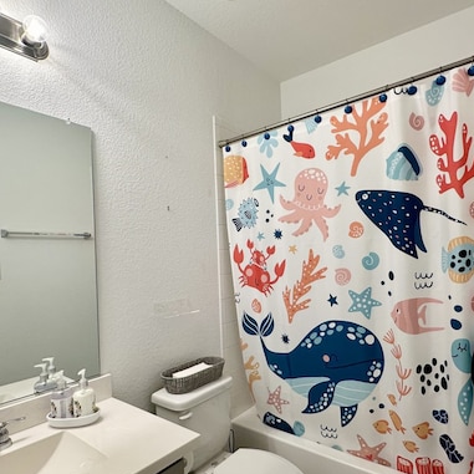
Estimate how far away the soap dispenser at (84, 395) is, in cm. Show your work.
Endpoints: (81, 368), (89, 415)
True size ≈ 16.4 cm
Size in pixels = √((89 − 81)² + (415 − 368)²) = 48 px
Focal length ≈ 320 px
Depth = focal length × true size ÷ size in pixels = 320 × 16.4 ÷ 48 = 109.3 cm
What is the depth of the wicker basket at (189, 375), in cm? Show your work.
Endpoints: (163, 386), (225, 362)
True size ≈ 31.2 cm
Size in pixels = √((225 − 163)² + (386 − 362)²) = 66 px
Depth = focal length × true size ÷ size in pixels = 320 × 31.2 ÷ 66 = 151.3 cm
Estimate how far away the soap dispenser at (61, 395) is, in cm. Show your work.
Endpoints: (63, 371), (58, 418)
True size ≈ 16.7 cm
Size in pixels = √((63 − 58)² + (418 − 371)²) = 47 px
Depth = focal length × true size ÷ size in pixels = 320 × 16.7 ÷ 47 = 113.7 cm
